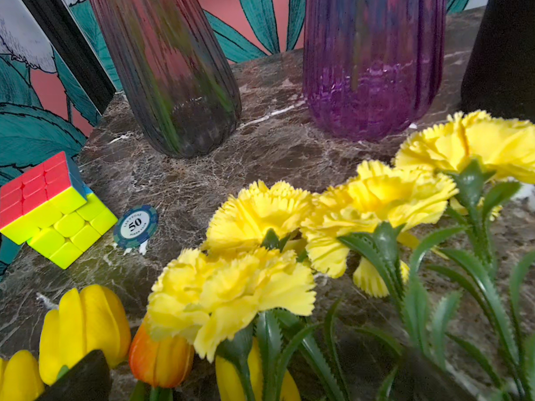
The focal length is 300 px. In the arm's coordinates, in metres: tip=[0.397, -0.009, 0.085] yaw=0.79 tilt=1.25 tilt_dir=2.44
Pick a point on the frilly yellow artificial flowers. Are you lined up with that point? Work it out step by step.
Frilly yellow artificial flowers: pixel (247, 297)
Where the gripper would land if lowered vertically: (269, 389)
Error right in the picture: about 0.000 m
Error up in the picture: about 0.020 m
Picture right, in the arm's axes = (cos(yaw), sin(yaw)) = (cos(0.79), sin(0.79)) = (0.704, 0.710)
Picture up, in the arm's axes = (-sin(yaw), cos(yaw)) = (-0.710, 0.704)
Move = error right * picture right + error up * picture up = 0.000 * (0.704, 0.710) + 0.020 * (-0.710, 0.704) = (-0.014, 0.014) m
New position = tip + move = (0.397, -0.009) + (-0.014, 0.014) = (0.383, 0.005) m
Length of the move = sqrt((-0.014)^2 + 0.014^2) = 0.01980 m
Lined up (within 0.02 m)? 0.01980 < 0.02, so yes
